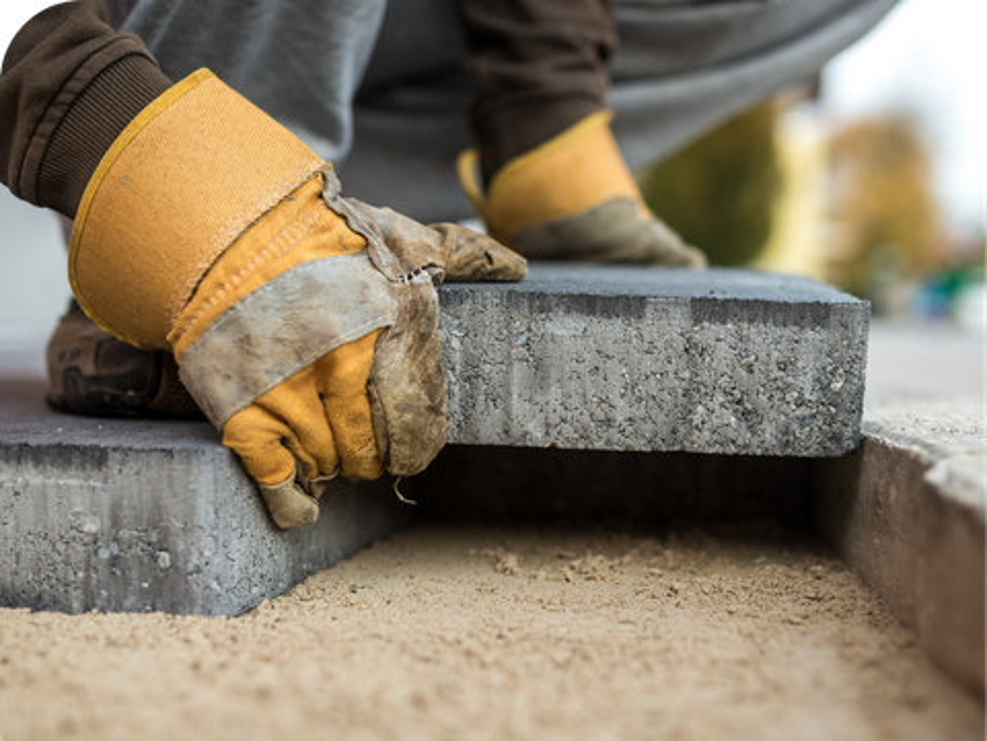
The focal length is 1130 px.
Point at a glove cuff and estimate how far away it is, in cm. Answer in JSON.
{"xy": [177, 204], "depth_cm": 53.6}
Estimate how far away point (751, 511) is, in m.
0.757
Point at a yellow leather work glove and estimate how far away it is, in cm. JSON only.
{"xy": [272, 293], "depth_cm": 53.0}
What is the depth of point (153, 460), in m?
0.542
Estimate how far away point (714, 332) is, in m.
0.595
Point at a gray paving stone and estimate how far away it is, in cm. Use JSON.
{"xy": [654, 363], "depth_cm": 59.9}
